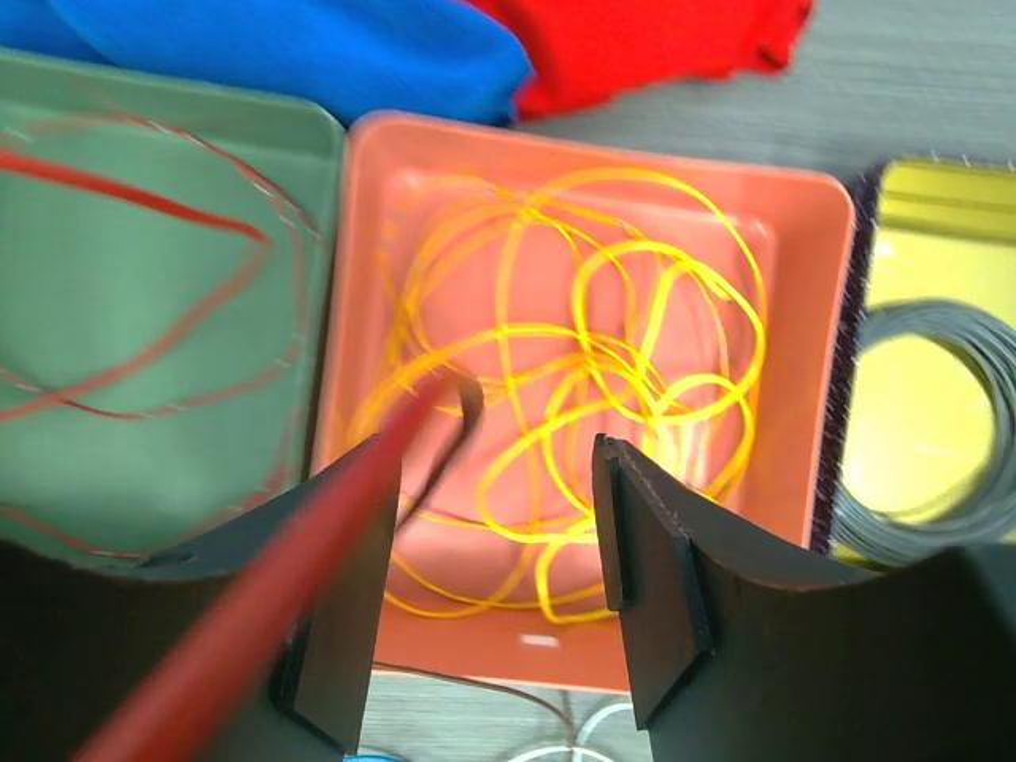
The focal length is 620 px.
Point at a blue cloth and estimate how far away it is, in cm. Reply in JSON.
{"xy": [357, 56], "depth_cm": 21.5}
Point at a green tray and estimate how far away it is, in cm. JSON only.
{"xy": [100, 270], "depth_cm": 27.0}
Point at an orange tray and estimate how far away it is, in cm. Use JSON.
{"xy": [791, 215], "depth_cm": 25.0}
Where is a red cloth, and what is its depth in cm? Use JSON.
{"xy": [594, 48], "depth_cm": 24.0}
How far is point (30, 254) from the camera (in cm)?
26.8
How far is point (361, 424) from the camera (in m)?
0.268
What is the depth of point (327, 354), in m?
0.224
